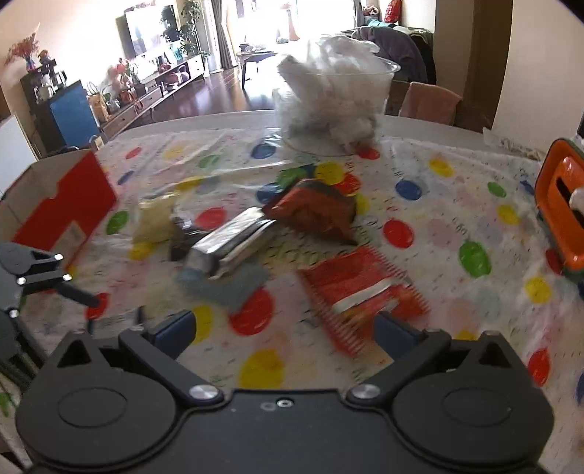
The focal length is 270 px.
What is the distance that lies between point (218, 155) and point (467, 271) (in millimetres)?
427

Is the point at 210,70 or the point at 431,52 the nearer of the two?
the point at 431,52

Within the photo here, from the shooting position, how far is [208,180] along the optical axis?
1.357 ft

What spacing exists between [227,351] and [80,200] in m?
0.326

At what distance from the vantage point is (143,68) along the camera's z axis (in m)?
2.674

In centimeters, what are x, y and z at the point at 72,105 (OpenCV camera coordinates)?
(-182.2, -113.3, 154.8)

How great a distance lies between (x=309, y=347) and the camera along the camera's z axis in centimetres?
22.8

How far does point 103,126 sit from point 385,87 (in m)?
2.672

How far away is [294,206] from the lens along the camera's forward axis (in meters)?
0.290

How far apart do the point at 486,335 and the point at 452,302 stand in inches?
7.79

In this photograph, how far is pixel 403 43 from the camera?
4.432ft

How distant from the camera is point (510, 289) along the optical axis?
0.238m

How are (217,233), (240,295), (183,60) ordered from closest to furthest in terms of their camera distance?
1. (240,295)
2. (217,233)
3. (183,60)

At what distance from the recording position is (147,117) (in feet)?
8.937

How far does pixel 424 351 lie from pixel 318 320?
0.179 metres

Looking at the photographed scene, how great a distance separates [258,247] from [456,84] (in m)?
2.122

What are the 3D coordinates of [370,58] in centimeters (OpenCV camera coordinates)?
(12.1, -27.5, 34.5)

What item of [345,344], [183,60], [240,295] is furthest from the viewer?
[183,60]

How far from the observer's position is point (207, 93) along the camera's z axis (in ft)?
10.572

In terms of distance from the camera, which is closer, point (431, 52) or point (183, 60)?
point (431, 52)

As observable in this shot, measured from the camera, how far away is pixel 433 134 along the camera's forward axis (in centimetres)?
49.0

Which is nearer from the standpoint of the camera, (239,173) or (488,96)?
(239,173)

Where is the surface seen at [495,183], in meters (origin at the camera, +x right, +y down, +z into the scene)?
(0.350, -0.097, 0.373)
